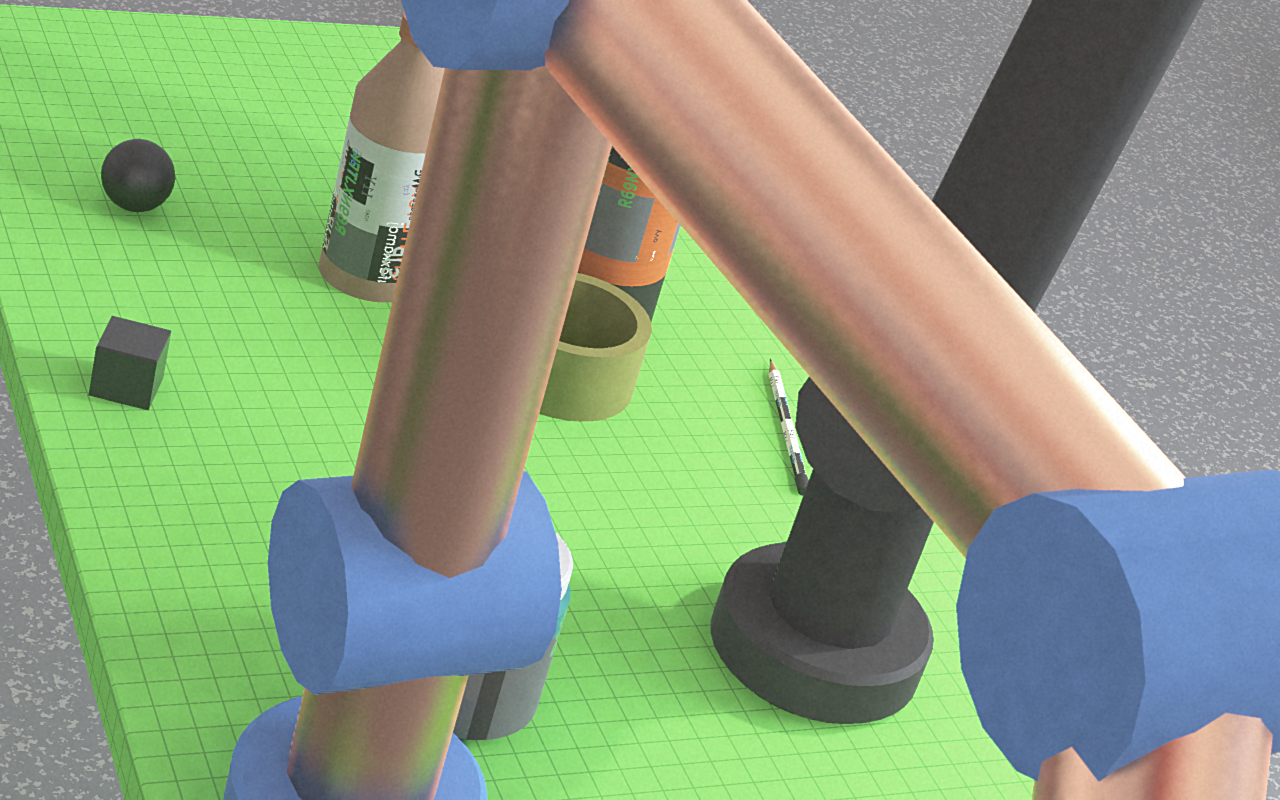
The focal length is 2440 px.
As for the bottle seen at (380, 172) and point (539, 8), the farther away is the bottle seen at (380, 172).
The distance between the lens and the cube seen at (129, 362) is 4.5 ft.
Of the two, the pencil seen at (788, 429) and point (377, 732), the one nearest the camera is point (377, 732).
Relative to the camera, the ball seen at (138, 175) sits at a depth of 5.0 ft.
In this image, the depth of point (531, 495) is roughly 3.5 ft.
